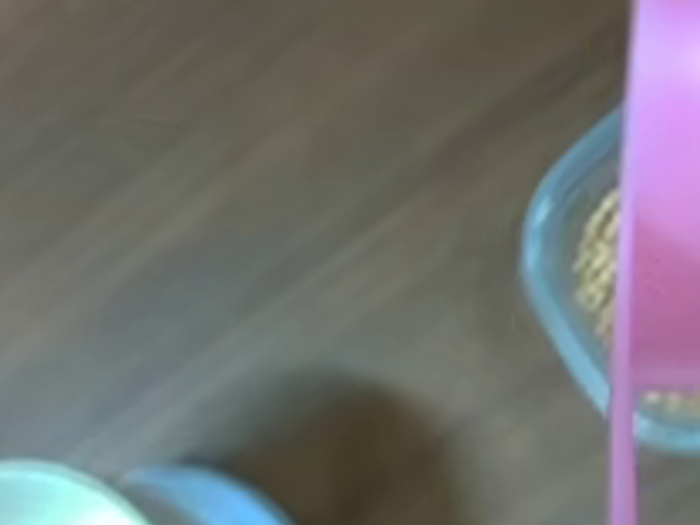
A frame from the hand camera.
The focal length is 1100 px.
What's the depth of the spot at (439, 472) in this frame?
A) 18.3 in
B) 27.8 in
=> A)
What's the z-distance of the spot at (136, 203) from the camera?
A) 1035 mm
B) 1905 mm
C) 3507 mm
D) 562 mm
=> D)
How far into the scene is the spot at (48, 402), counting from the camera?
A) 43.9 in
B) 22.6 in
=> B)
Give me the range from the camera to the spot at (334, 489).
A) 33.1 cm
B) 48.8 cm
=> B)
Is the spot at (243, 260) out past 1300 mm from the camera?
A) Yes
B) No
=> B)
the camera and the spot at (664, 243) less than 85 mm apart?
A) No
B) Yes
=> A)
